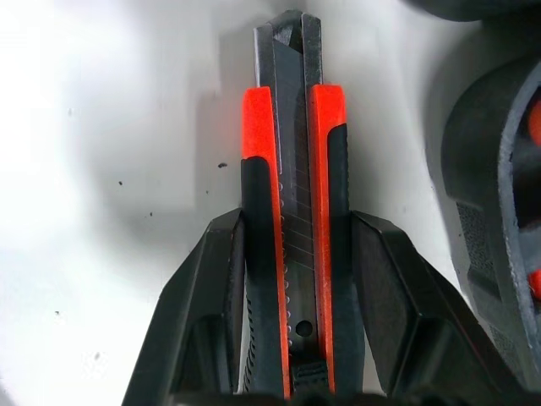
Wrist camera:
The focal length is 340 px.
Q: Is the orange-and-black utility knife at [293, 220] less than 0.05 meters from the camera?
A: no
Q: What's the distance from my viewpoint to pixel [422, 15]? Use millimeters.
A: Depth: 102 millimeters.
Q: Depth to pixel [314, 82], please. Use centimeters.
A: 9.3 centimeters, roughly.
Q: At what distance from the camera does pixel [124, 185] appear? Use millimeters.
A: Maybe 96 millimeters.
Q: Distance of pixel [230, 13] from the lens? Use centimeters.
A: I'd say 9.6 centimeters.
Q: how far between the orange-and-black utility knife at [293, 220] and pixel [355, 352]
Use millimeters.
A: My estimate is 44 millimeters.
